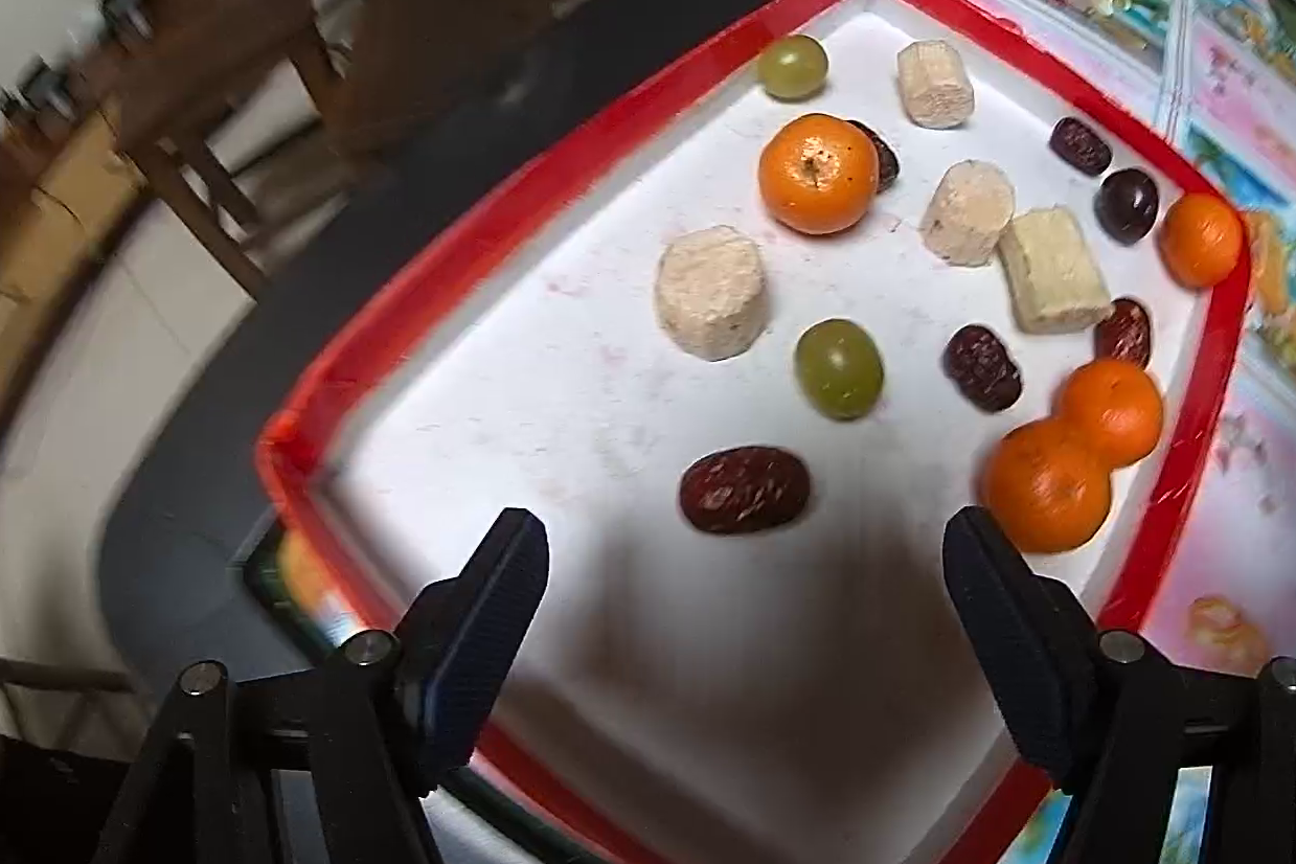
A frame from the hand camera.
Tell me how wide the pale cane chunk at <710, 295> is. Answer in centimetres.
3.1 centimetres or so.
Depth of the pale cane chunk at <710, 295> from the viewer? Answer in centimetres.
Maybe 16.7 centimetres.
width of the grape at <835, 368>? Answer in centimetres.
Something like 2.3 centimetres.
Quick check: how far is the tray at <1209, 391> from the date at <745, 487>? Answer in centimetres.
The distance is about 15.8 centimetres.
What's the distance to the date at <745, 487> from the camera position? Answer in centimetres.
Close to 15.3 centimetres.
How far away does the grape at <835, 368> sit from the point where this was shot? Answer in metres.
It's roughly 0.164 metres from the lens.
